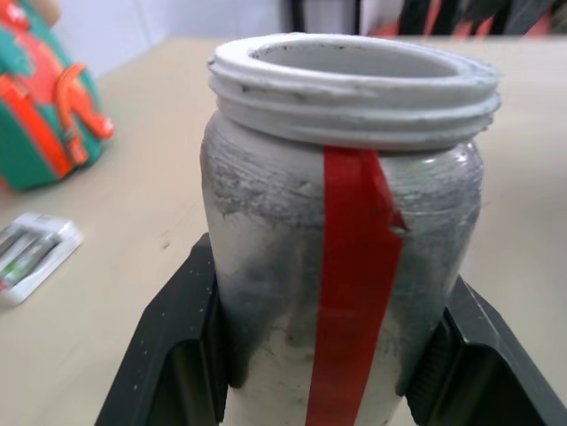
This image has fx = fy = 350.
Compute the depth of the point at <360, 59> in camera coordinates. No need to be exact.
=> About 0.07 metres.
Distance from the point at <52, 257> to the point at <239, 368>? No need to be exact.
=> Just about 0.30 metres.
Is the point at <280, 409> at less than 0.04 metres from the camera?
=> nope
